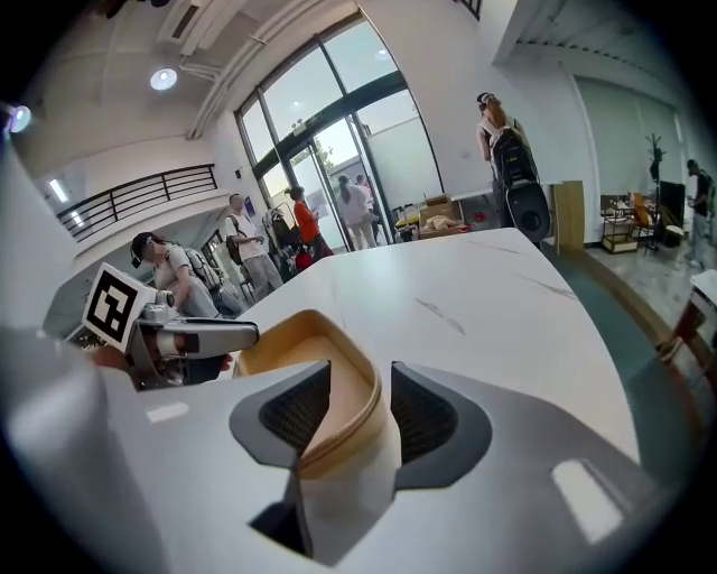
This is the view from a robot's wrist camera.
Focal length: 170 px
Q1. Camera-to-surface at [371, 305] range?
A1. approximately 0.28 m

Q2. Camera-to-surface at [336, 302] range?
A2. approximately 0.33 m

Q3. Camera-to-surface at [447, 224] range?
A3. approximately 1.53 m

Q4. Camera-to-surface at [398, 132] range?
A4. approximately 1.91 m

Q5. Camera-to-surface at [280, 259] range?
A5. approximately 3.39 m

